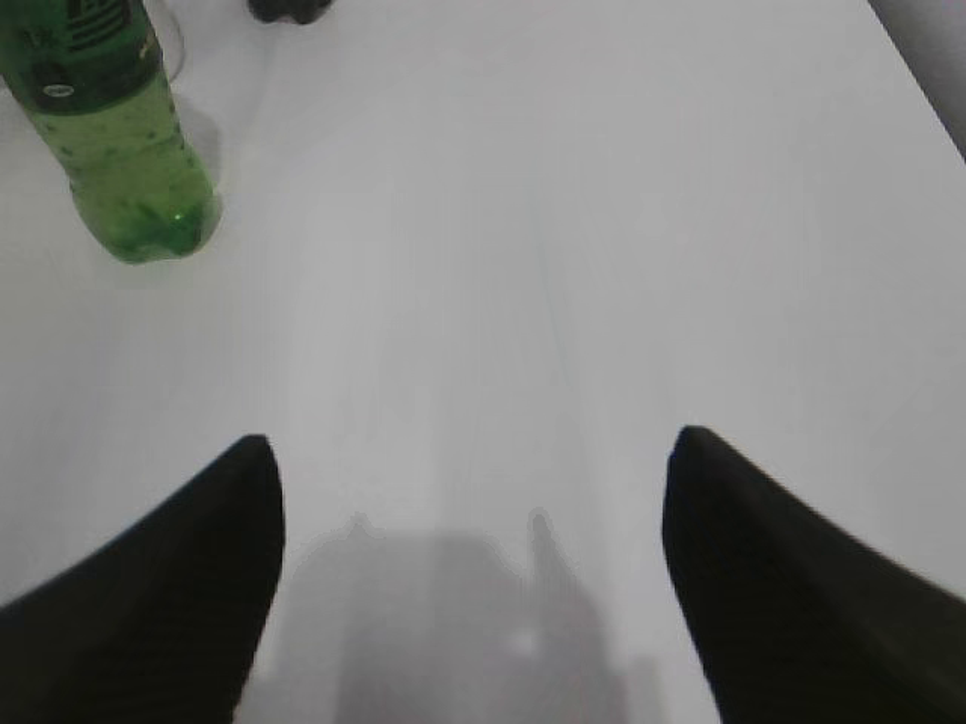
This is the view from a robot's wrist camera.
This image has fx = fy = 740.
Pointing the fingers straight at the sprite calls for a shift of 14.2 centimetres to the left and 1.8 centimetres up.
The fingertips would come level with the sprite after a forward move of 21.3 centimetres.
